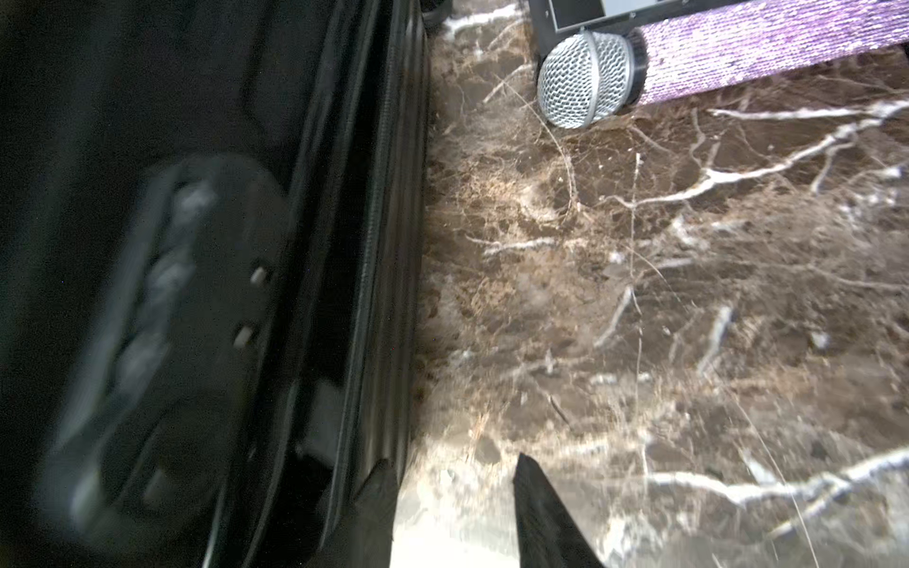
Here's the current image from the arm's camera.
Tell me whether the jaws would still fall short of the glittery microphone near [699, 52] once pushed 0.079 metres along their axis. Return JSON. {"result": true}
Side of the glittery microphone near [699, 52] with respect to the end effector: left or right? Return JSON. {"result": "right"}
